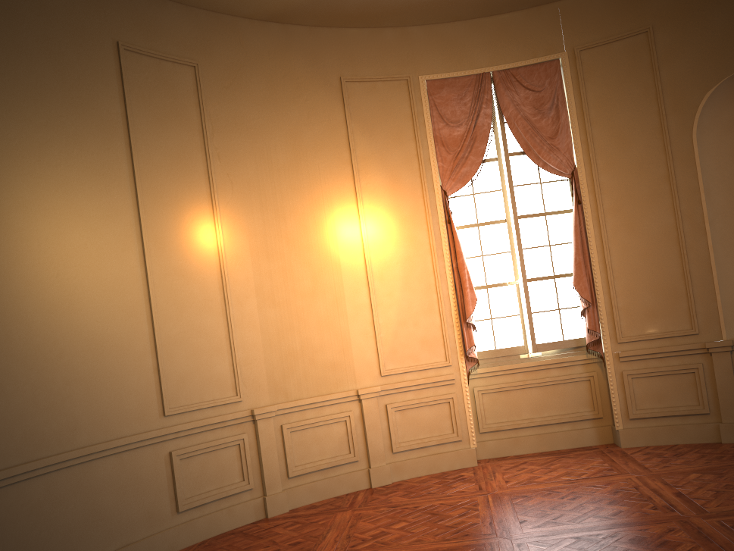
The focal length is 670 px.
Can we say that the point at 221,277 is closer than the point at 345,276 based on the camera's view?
Yes

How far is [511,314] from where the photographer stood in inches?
258

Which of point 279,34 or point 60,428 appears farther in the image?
point 279,34

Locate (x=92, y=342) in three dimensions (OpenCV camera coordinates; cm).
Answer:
(-184, 45, 459)

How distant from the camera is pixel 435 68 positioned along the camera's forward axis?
6594 mm

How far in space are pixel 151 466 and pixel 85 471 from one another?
0.53m

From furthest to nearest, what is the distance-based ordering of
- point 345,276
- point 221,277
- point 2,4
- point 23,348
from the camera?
point 345,276 → point 221,277 → point 2,4 → point 23,348

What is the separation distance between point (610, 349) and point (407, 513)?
8.45 feet

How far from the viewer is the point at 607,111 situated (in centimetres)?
625

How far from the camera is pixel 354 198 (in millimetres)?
6299

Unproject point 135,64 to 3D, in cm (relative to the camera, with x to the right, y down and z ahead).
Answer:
(-176, -161, 532)

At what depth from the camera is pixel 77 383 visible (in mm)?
4423

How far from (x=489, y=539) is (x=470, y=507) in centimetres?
78

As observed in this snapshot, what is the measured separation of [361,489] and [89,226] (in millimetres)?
3135

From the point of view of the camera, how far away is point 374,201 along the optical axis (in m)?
6.35

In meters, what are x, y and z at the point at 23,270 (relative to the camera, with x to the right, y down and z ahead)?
(-2.09, -0.03, 4.20)

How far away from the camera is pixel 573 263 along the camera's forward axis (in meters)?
6.23

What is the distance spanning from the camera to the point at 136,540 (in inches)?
181

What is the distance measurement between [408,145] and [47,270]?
11.3 ft

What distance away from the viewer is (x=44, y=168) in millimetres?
4501

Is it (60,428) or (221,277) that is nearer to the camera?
(60,428)

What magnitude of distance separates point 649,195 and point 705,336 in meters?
1.36

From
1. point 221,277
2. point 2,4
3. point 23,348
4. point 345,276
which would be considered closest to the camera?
point 23,348
